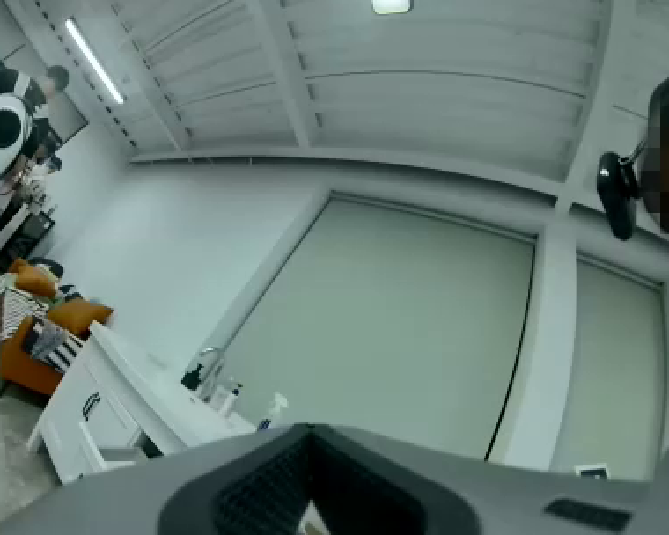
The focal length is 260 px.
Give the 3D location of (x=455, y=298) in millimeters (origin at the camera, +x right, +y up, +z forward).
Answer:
(696, -169, 1468)

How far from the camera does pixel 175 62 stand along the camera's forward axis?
205.3 centimetres

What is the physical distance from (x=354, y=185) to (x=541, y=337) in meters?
1.598

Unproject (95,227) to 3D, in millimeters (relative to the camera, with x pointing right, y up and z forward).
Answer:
(-3274, 629, 2873)

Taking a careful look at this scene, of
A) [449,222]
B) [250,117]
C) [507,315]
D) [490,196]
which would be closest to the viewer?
[507,315]

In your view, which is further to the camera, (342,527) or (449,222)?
(449,222)

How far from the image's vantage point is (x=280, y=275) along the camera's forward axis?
1.825 meters

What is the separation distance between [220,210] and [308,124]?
3.423 feet

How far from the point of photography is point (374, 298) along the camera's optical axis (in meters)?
1.573

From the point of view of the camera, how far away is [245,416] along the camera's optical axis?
4.149ft

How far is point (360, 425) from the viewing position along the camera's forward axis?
1155mm

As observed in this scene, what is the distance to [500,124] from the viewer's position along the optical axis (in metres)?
1.438

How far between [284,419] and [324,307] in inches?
27.23

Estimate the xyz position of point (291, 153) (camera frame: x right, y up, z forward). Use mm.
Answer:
(-365, 1005, 2244)

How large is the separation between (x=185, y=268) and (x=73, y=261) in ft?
7.609

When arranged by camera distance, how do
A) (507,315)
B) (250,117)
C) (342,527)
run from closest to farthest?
(342,527) → (507,315) → (250,117)

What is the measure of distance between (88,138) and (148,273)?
131.83 inches

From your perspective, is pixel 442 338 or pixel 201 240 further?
pixel 201 240

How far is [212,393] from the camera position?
3.663 feet

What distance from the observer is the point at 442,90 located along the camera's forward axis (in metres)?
1.472

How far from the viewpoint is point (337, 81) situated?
174.0cm

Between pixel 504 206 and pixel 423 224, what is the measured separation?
0.548 metres
